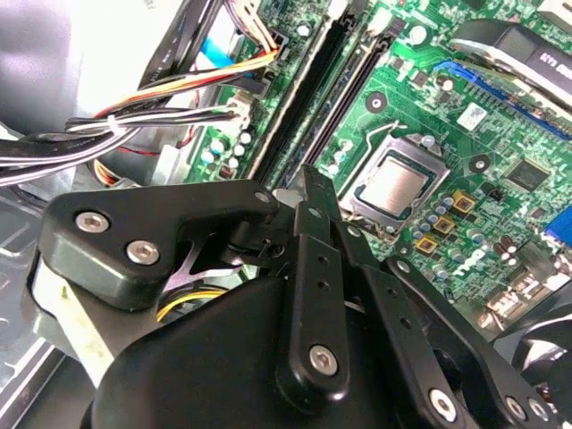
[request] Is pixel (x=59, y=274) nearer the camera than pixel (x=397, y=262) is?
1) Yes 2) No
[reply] 1) Yes
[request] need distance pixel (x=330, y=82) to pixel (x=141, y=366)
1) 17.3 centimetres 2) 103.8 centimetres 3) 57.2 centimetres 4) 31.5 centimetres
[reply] 1) 17.3 centimetres
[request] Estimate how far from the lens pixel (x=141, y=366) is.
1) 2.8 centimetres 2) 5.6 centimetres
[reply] 2) 5.6 centimetres
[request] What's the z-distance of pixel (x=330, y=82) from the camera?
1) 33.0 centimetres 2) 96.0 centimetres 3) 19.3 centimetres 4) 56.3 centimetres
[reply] 3) 19.3 centimetres
